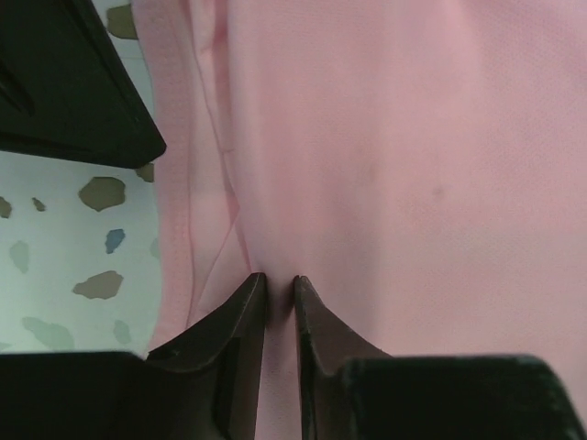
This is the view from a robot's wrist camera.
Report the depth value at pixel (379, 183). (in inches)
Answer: 6.0
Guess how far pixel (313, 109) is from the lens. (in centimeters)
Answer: 14.8
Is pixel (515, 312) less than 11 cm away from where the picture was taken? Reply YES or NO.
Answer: NO
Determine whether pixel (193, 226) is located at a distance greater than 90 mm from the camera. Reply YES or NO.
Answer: YES
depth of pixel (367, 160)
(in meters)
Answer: 0.151
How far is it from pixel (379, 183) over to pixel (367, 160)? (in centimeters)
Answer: 1.1
